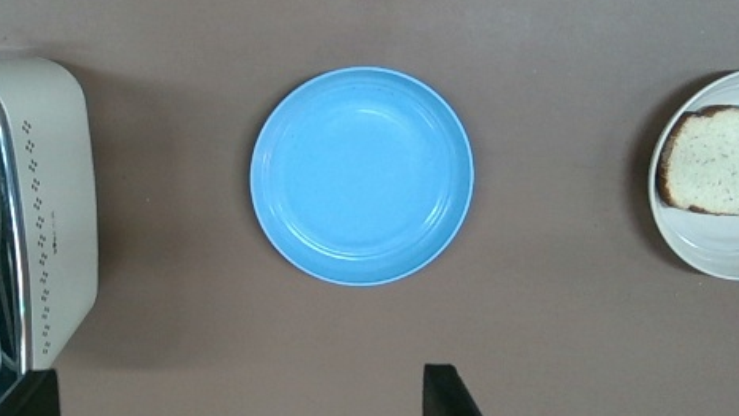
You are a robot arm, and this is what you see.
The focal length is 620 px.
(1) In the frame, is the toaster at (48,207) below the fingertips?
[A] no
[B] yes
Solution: A
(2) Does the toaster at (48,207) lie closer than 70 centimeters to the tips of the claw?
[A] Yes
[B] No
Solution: A
